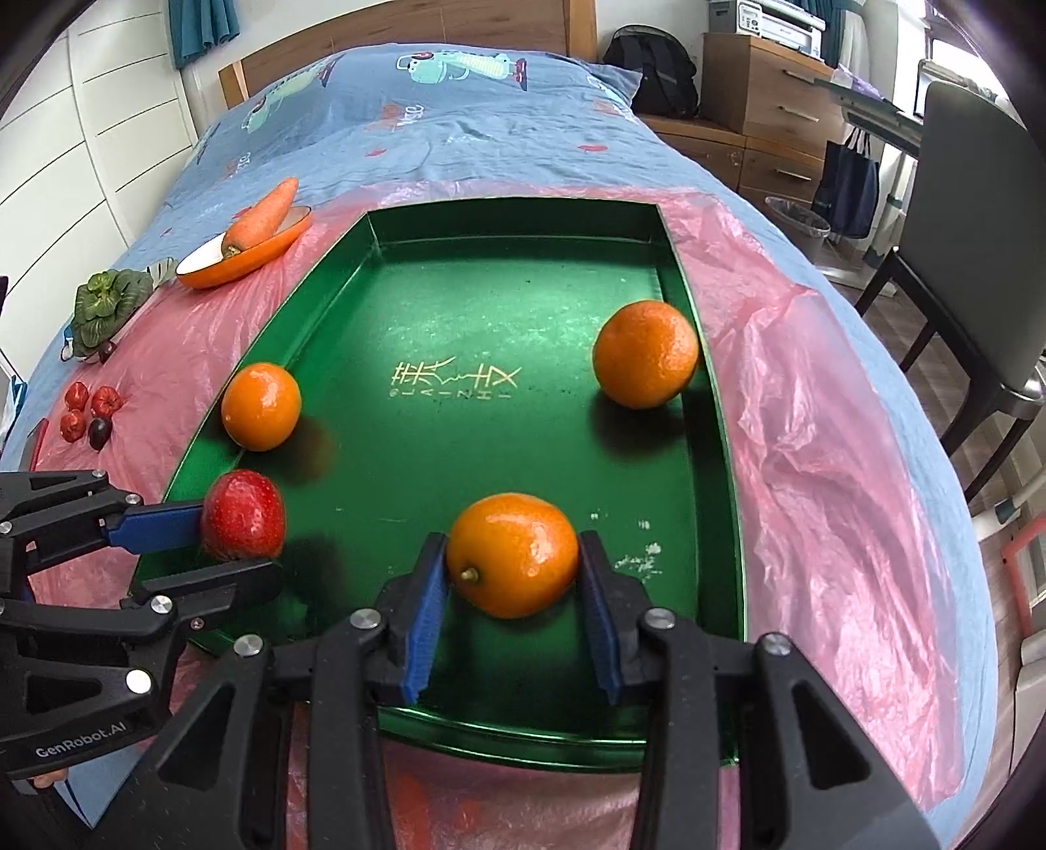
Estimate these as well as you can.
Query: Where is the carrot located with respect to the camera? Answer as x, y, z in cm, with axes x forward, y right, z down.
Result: [31.7, -26.3, -23.4]
